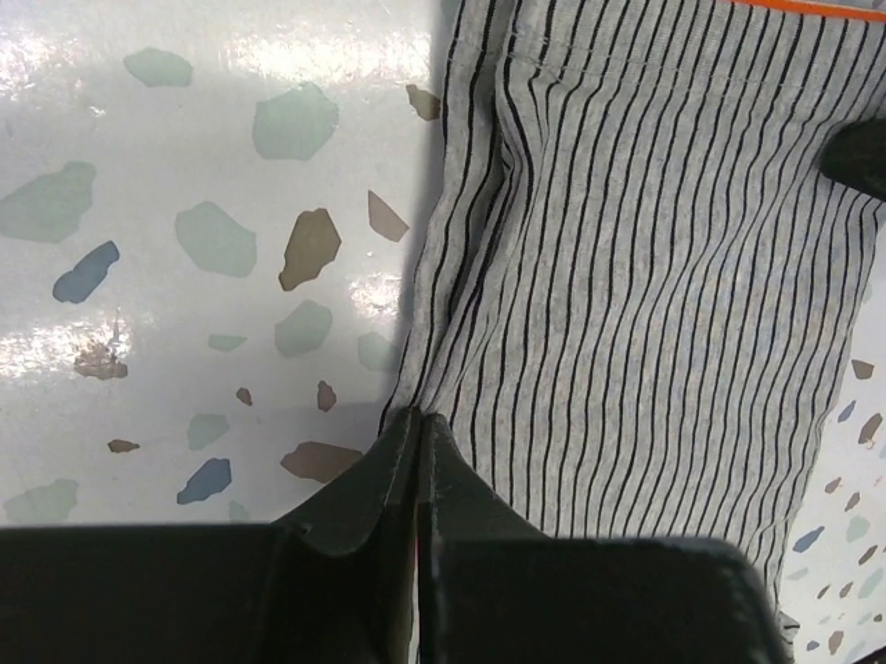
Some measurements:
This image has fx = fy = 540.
The striped cloth at (641,273) is located 78 mm from the end effector's fingertips.
